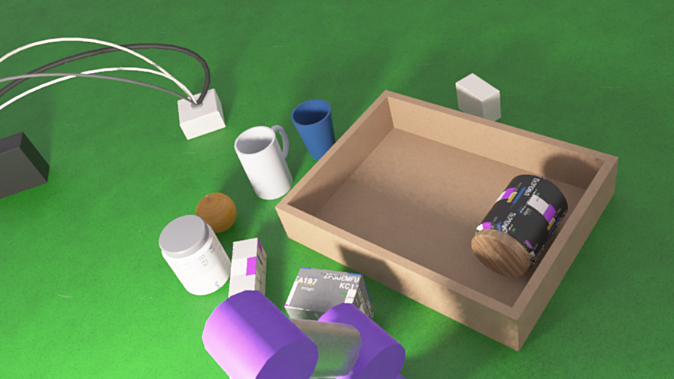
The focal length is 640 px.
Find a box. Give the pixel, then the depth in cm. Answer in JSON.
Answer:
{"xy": [478, 98], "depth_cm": 106.2}

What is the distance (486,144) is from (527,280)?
24.9cm

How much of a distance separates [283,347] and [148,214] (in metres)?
0.695

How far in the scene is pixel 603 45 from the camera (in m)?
1.173

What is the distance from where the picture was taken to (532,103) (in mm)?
1112

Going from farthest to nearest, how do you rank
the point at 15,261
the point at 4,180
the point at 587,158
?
the point at 4,180
the point at 15,261
the point at 587,158

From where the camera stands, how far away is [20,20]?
1.828 m

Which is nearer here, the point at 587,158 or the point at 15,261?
the point at 587,158

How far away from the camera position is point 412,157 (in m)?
1.084

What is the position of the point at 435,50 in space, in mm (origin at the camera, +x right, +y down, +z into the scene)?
(199, -280, 1281)

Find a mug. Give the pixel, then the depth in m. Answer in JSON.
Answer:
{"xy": [265, 162], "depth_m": 1.038}

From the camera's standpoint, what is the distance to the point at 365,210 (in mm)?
1026

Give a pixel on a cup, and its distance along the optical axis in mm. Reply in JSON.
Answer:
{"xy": [317, 132], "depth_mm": 1078}

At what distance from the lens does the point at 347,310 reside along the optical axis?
2.216 feet

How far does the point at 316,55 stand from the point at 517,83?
1.433 ft

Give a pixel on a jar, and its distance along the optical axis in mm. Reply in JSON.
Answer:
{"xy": [519, 225], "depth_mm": 831}

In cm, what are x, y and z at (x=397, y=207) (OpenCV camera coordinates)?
(9.6, 2.8, 101.5)

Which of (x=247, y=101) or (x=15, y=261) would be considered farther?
(x=247, y=101)

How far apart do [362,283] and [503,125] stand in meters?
0.345

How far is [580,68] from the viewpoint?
3.759 ft

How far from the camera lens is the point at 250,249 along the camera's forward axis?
96.7 cm
